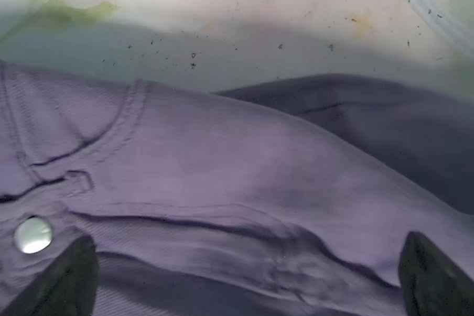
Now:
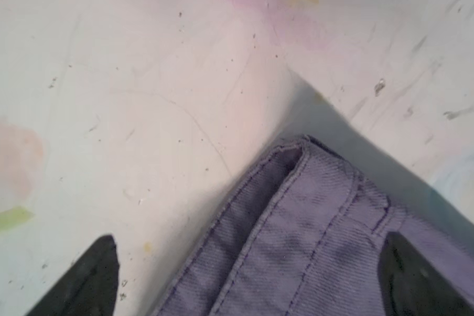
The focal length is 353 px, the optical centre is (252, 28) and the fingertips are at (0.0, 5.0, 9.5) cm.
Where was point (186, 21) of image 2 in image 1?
out of view
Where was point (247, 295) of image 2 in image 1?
[286, 56]
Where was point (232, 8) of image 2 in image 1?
out of view
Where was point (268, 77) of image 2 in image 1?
out of view
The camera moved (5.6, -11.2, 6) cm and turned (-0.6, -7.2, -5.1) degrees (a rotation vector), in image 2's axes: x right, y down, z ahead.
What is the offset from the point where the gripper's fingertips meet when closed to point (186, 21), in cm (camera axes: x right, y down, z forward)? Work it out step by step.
Same point in image 1: out of view, so can't triangulate
Estimated depth: about 18.8 cm
Right of the camera = (x - centre x) * depth / focal length = (186 - 252) * 18.8 / 353 = -3.5 cm
Down from the camera = (y - centre y) * depth / focal length = (21 - 28) * 18.8 / 353 = -0.4 cm
Offset = (right, down, depth) - fingertips = (-3.5, -0.4, 18.8) - (0.0, 5.0, 9.5) = (-3.5, -5.4, 9.3) cm
Would the fingertips close on that exact spot? no
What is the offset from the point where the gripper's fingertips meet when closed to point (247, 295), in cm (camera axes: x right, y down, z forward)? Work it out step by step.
Same point in image 1: (286, 56)
Lens distortion: small
Corrected for the turn = (286, 56) rotated by (0.6, 7.2, 5.1) degrees = (329, 58)
Shift in y = 58 - 295 = -237 px
Pixels from centre = 58 - 28 = 30 px
Depth = (focal length * move down - pixels from centre * move ahead) / shift = (353 * (-11.2) - 30 * 6) / (-237) = (-3953.6 - 180) / (-237) = -4133.6 / (-237) = 17.4 cm
Right of the camera: about -0.2 cm
Down from the camera: about 12.3 cm
Offset = (right, down, depth) - fingertips = (-0.2, 12.3, 17.4) - (0.0, 5.0, 9.5) = (-0.2, 7.3, 7.9) cm
Would the fingertips close on that exact spot? no
